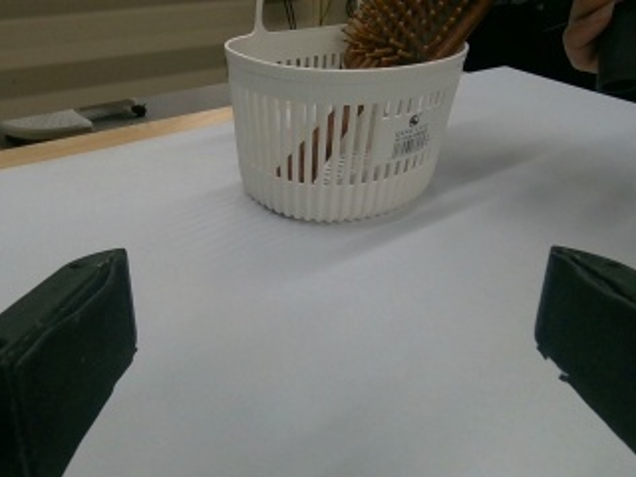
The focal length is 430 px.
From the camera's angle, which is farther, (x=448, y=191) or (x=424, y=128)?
(x=448, y=191)

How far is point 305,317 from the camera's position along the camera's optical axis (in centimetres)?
22.1

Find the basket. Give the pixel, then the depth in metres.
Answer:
(334, 150), 0.255 metres

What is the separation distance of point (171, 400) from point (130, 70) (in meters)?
1.383

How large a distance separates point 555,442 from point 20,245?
300 millimetres

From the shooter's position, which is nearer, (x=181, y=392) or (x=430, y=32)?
(x=181, y=392)

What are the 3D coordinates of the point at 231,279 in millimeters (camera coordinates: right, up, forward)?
(-49, -23, 242)

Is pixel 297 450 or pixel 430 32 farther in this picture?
pixel 430 32

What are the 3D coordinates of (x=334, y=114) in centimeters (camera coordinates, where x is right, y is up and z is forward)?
(0.9, 6.9, 24.1)

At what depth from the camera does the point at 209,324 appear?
21.4 cm

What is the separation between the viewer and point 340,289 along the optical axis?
0.239 metres

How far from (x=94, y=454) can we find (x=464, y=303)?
0.612 ft

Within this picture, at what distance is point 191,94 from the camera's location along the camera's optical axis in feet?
6.403

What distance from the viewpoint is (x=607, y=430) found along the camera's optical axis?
7.09 inches

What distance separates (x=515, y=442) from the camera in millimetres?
173

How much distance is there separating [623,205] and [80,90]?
54.55 inches

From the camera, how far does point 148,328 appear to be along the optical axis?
0.209m

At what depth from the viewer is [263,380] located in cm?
18.9
